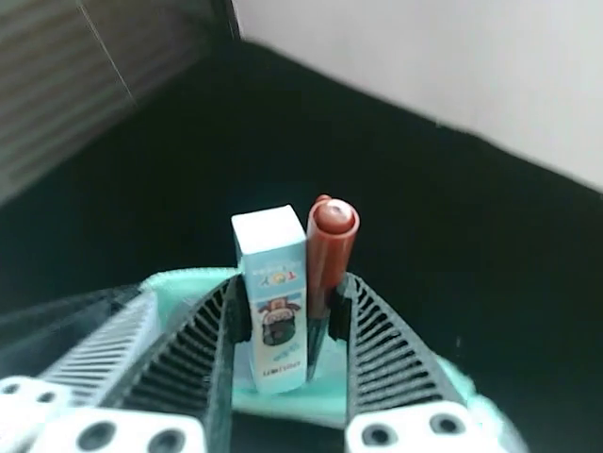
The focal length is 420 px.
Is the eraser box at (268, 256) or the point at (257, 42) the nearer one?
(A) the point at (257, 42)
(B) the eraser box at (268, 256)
(B)
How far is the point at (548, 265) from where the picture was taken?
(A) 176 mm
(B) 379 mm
(B)
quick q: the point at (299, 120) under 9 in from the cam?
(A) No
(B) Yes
(A)
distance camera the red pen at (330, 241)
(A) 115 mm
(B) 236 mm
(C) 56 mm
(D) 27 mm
(A)
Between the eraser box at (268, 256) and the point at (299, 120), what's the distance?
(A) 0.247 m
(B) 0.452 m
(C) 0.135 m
(B)
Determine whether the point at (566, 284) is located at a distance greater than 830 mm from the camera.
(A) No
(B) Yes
(A)
